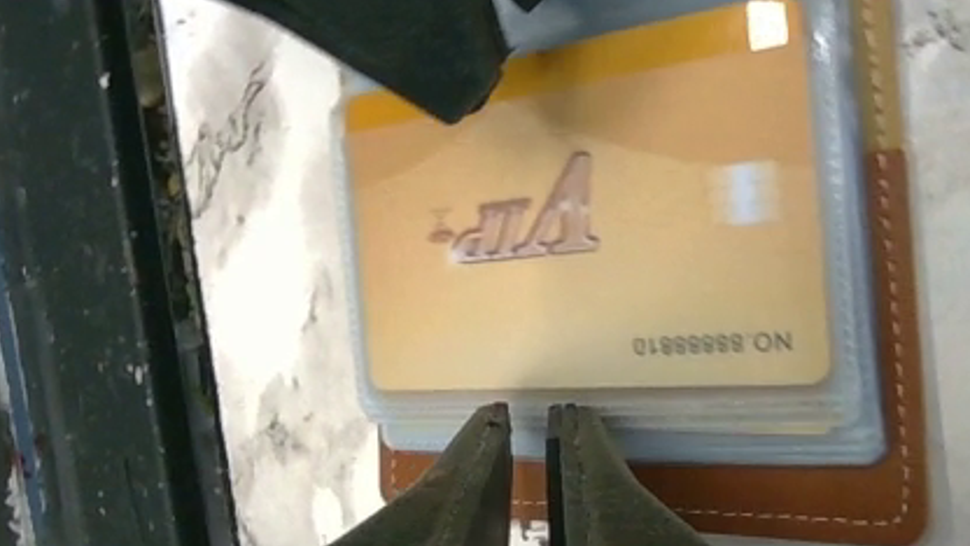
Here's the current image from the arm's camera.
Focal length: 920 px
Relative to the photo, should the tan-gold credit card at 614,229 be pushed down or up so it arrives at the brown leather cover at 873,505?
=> down
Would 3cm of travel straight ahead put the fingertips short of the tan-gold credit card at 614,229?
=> no
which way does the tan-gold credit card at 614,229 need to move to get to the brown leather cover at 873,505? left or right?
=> right
